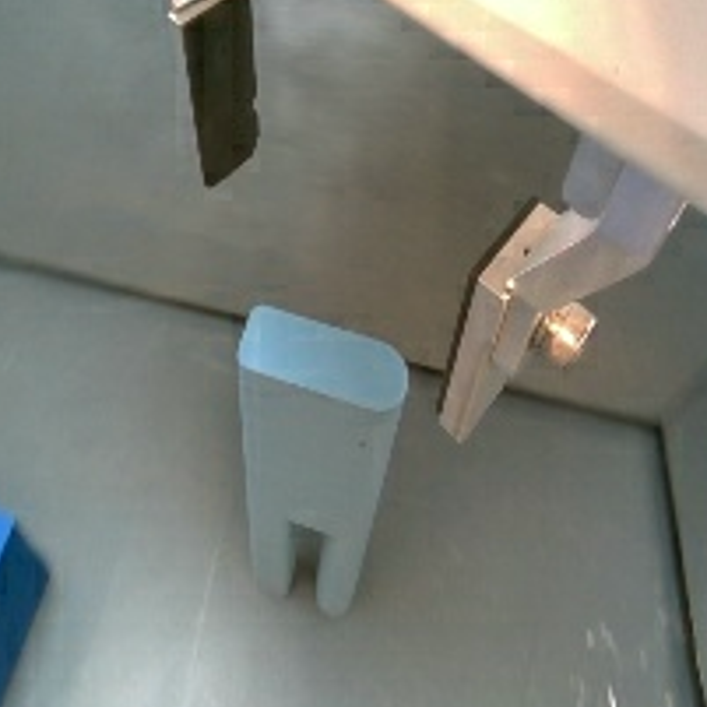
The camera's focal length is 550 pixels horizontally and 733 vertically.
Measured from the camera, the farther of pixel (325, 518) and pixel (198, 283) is pixel (198, 283).
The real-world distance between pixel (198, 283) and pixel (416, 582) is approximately 194 millimetres.
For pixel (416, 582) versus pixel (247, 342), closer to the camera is pixel (247, 342).
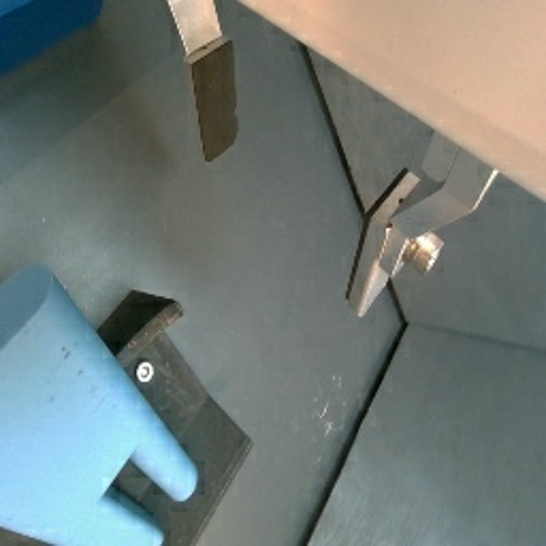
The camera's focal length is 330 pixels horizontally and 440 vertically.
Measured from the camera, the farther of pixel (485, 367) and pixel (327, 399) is pixel (485, 367).
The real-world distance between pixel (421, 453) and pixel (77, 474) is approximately 312 millimetres.
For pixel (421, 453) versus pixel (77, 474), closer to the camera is pixel (77, 474).
